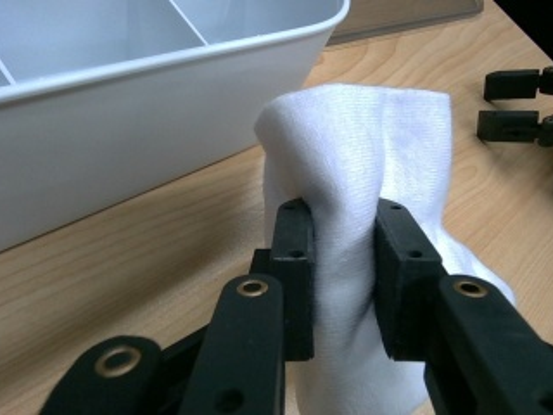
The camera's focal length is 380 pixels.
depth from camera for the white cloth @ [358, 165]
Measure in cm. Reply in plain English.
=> 9.4 centimetres from the camera.
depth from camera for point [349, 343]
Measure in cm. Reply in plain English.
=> 9.5 centimetres from the camera.
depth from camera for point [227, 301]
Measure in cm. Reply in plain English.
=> 6.8 centimetres from the camera.
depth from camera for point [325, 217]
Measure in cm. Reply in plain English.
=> 9.4 centimetres from the camera.
